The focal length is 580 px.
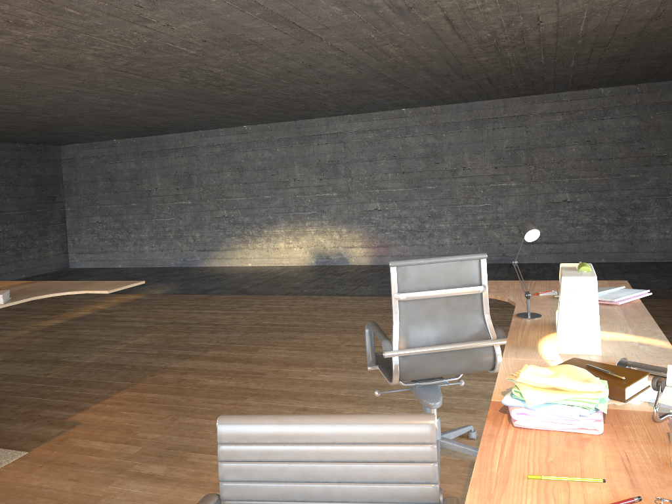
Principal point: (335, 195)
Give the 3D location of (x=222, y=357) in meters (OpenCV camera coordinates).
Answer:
(-0.92, 1.32, 4.72)

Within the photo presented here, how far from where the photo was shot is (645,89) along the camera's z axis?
8.39m

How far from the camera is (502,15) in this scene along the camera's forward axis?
4.26 meters

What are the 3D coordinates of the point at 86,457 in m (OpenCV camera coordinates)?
(-1.32, 1.38, 3.06)

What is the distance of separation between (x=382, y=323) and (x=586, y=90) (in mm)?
5359

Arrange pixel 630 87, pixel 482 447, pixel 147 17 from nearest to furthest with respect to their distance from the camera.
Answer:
1. pixel 482 447
2. pixel 147 17
3. pixel 630 87

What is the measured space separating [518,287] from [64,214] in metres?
11.3

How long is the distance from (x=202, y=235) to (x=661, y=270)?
7.70 m

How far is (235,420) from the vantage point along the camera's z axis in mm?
1284

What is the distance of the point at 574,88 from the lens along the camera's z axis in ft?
27.8

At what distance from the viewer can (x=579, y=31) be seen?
193 inches

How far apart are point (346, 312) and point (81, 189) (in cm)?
821

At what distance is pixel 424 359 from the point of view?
2.48m

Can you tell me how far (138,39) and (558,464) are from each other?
4.00 metres

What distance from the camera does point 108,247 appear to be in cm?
1191

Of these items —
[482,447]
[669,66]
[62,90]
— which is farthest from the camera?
[669,66]

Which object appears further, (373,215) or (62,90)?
(373,215)

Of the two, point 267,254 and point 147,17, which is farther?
point 267,254

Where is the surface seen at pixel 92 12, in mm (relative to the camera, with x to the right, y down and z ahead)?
(-1511, -1138, 3591)

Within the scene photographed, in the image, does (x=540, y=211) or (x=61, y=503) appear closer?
(x=61, y=503)

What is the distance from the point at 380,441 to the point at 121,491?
6.60 feet

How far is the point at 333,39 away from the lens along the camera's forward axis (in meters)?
4.64

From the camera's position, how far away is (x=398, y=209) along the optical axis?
9.75 metres
